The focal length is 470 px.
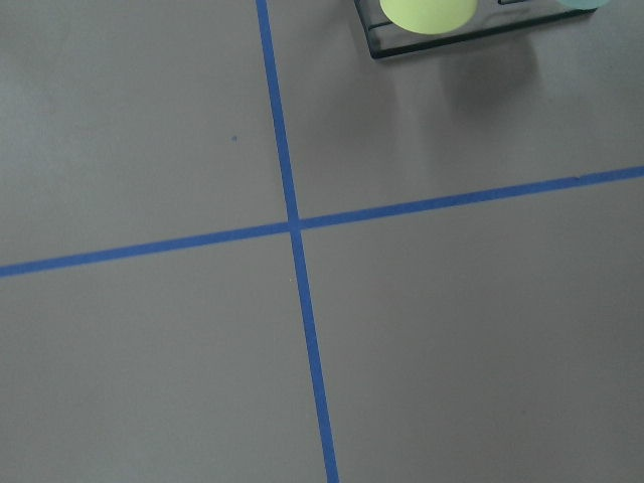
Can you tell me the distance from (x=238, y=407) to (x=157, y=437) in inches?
2.91

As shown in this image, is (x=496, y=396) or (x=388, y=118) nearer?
(x=496, y=396)

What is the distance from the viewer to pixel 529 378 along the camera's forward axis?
405mm

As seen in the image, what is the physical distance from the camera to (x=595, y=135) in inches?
17.09

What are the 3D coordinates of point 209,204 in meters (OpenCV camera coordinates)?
(-0.103, -0.035, 0.428)

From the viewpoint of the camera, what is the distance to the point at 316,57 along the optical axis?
445 mm

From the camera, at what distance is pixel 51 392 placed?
406mm

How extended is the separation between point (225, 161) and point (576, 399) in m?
0.375

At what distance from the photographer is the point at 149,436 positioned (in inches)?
15.78

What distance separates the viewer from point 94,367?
409 mm

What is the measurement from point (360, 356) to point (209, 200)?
0.196 metres

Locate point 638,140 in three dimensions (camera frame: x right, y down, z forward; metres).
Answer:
(0.295, -0.096, 0.433)

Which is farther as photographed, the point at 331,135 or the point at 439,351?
the point at 331,135

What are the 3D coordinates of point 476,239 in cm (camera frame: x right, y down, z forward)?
(13.9, -0.3, 42.2)

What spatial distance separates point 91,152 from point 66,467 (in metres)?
0.279

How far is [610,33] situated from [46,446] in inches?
25.18

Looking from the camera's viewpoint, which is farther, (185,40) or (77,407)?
(185,40)

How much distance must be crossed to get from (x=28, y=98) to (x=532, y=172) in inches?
18.88

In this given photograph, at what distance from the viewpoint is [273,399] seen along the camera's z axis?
0.404 meters

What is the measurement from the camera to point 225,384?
40.6 centimetres

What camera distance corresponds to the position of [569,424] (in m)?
0.400
